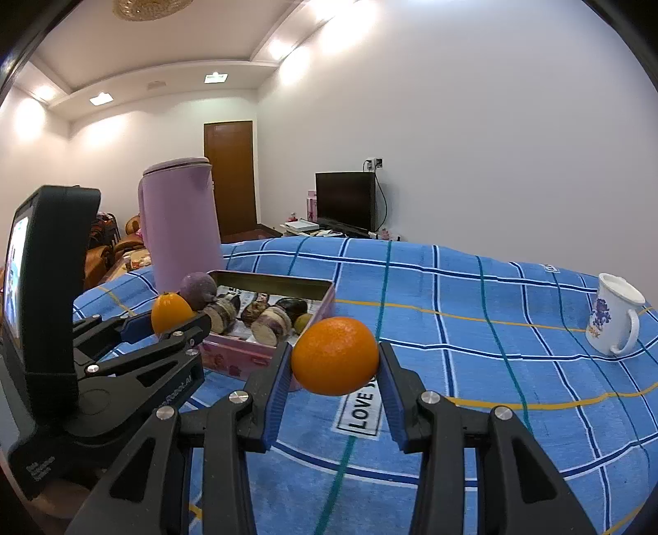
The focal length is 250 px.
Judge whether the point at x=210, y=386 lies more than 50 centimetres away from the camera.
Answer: no
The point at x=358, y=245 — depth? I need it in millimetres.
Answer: Seen from the camera, the point at x=358, y=245 lies at a depth of 434 millimetres.
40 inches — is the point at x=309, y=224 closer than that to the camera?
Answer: no
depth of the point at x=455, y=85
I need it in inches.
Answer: In camera coordinates, the point at x=455, y=85 has a depth of 40.1 inches.
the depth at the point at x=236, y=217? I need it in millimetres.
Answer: The distance from the camera to the point at x=236, y=217 is 4196 millimetres.
